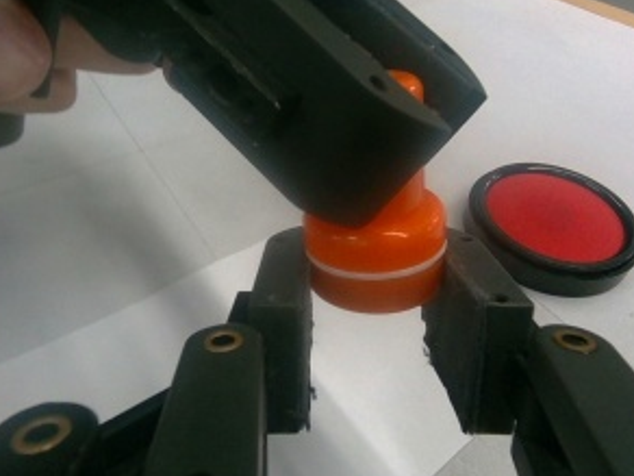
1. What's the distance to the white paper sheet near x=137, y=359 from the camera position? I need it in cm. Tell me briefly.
In camera coordinates, the white paper sheet near x=137, y=359 has a depth of 15.5 cm.
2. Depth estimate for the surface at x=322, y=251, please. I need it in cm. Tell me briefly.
In camera coordinates, the surface at x=322, y=251 has a depth of 8.3 cm.
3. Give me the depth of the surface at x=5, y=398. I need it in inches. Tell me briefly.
Along the camera's viewing axis, the surface at x=5, y=398 is 5.7 in out.
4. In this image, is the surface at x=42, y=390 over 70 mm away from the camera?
Yes
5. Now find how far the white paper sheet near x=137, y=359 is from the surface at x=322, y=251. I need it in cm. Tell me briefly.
The distance from the surface at x=322, y=251 to the white paper sheet near x=137, y=359 is 10.1 cm.
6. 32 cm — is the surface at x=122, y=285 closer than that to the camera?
Yes
